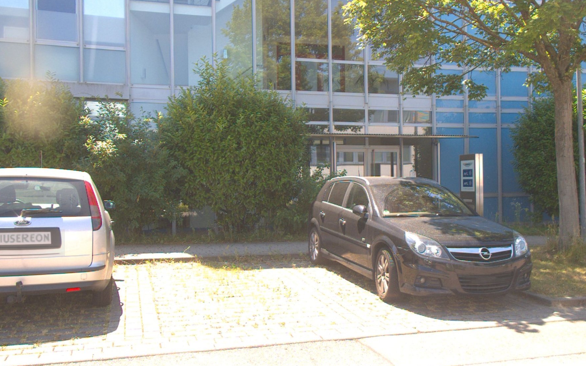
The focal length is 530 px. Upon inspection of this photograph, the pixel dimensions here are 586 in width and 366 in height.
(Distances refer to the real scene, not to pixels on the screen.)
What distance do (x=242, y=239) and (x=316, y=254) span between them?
288cm

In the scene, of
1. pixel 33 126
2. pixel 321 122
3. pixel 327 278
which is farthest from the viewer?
pixel 321 122

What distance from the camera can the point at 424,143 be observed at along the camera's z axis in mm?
18276

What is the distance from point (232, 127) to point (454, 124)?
9.08 metres

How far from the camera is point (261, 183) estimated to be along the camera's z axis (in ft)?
39.0

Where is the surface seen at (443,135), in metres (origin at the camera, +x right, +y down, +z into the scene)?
(4.99, -1.51, 17.69)

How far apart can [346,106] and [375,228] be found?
33.8ft

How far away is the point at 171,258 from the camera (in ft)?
30.7

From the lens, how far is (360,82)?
64.5 ft

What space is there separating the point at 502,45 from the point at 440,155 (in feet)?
25.4

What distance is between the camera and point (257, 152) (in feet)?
38.4

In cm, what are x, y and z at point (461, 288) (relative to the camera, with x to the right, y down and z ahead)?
(186, 111, 587)

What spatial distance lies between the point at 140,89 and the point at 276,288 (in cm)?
965

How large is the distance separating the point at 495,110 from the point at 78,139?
527 inches

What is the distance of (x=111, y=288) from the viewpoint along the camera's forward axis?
5.90 meters

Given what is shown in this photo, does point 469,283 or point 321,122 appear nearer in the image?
point 469,283

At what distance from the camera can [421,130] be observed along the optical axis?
1851 centimetres

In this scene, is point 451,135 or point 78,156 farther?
point 451,135

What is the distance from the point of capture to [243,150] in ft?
37.8

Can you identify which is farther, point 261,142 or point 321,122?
point 321,122

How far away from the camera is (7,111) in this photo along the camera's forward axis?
402 inches

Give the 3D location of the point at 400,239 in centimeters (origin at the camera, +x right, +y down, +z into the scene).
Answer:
(127, 64, 629)

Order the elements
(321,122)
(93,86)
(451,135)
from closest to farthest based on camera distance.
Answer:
(93,86) → (321,122) → (451,135)
